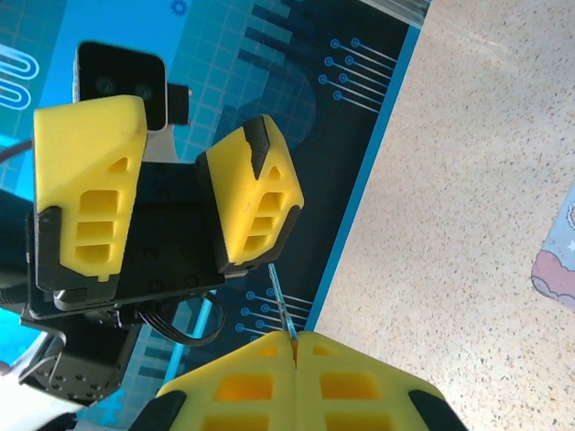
Pixel [391, 355] sits 17.5 inches from the camera.
From where the picture was taken, pixel [41, 416] is about 11.5 inches away.
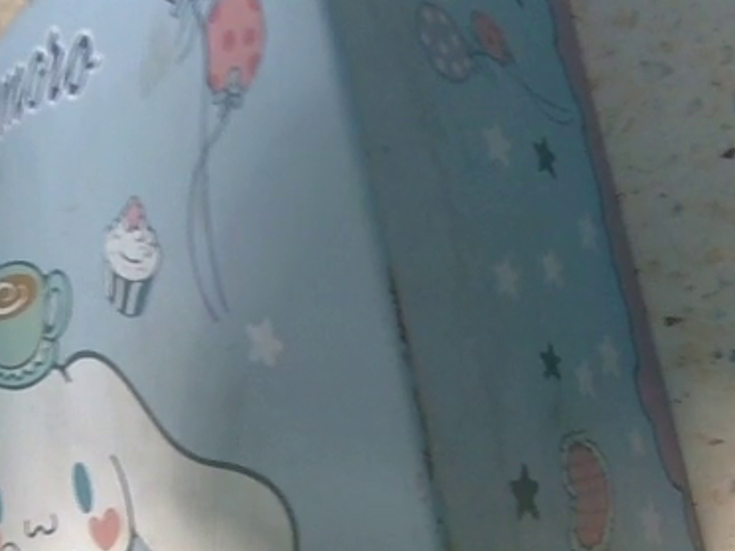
Pixel [72, 415] sits 4.7 inches from the camera.
From where the picture was taken, pixel [546, 139] is about 4.9 inches away.
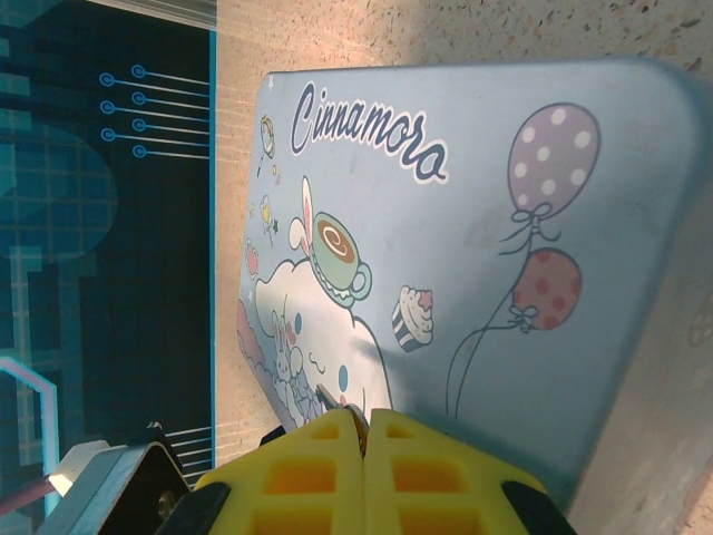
Pixel [318, 440] sits 3.0 inches from the camera.
From where the picture was taken, pixel [205, 126] is about 26.0 inches away.
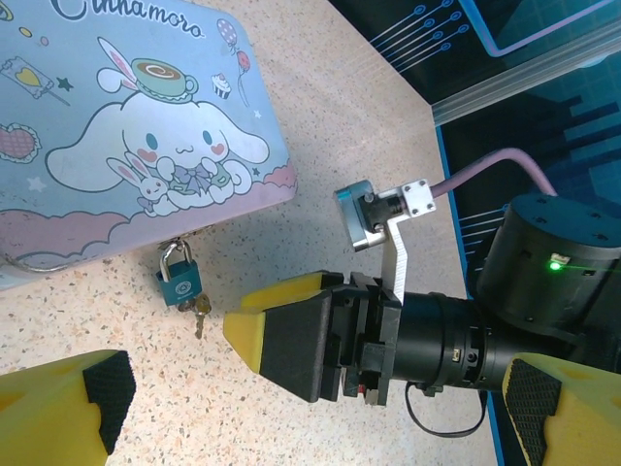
Pixel [451, 80] sits 30.8 inches from the camera.
From where the picture was taken, pixel [71, 183] is about 5.9 inches away.
